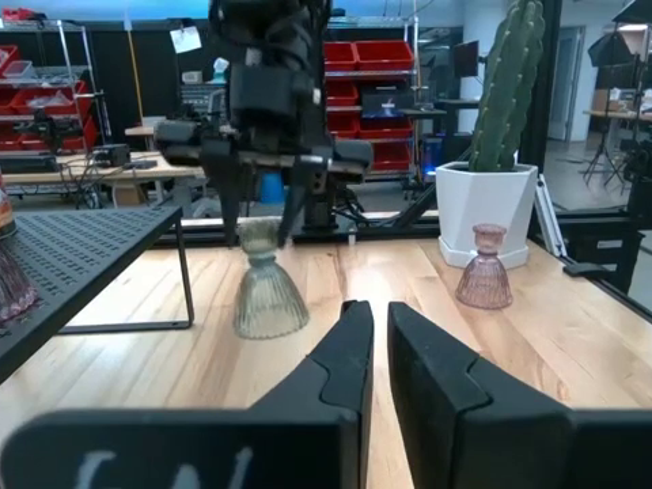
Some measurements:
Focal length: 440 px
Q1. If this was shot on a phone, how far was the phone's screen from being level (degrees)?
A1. 71 degrees.

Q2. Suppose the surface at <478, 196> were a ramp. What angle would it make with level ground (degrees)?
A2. 84 degrees.

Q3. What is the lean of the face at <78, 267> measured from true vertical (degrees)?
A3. 89 degrees.

